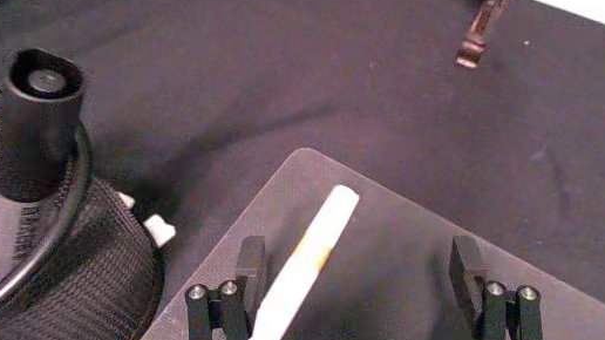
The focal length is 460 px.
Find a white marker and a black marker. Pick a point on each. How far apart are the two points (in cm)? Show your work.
White marker: pixel (289, 291), depth ≈ 20.3 cm
Black marker: pixel (43, 87), depth ≈ 11.7 cm
Difference across the image ≈ 10.2 cm
Depth difference = 20.3 − 11.7 = 8.6 cm
Total distance = √(difference across the image² + depth difference²) = √(10.2² + 8.6²) = 13.3 cm
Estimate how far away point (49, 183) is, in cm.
13.6
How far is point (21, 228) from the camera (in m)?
0.146
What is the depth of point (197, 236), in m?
0.225
